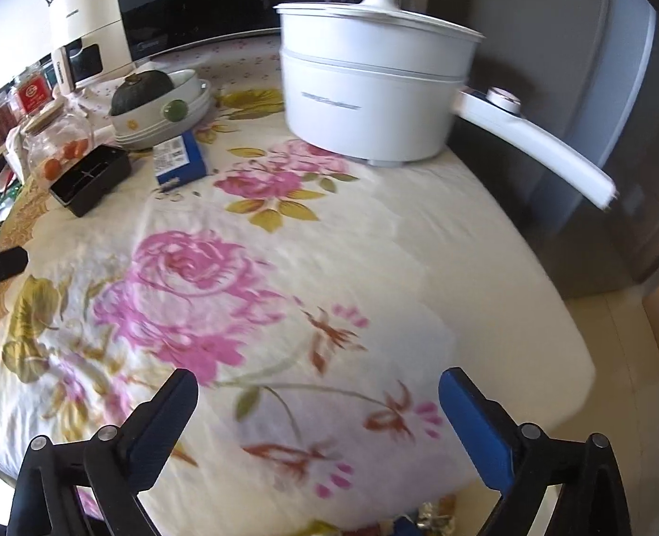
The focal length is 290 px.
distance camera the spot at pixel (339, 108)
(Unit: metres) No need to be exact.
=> 0.26 m
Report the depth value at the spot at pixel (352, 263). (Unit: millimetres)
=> 232 mm
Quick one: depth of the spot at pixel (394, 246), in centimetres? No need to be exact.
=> 24 cm
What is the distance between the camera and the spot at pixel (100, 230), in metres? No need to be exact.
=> 0.25 m
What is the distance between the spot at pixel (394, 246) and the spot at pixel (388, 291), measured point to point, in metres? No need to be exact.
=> 0.05 m
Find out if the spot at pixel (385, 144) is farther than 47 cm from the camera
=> no
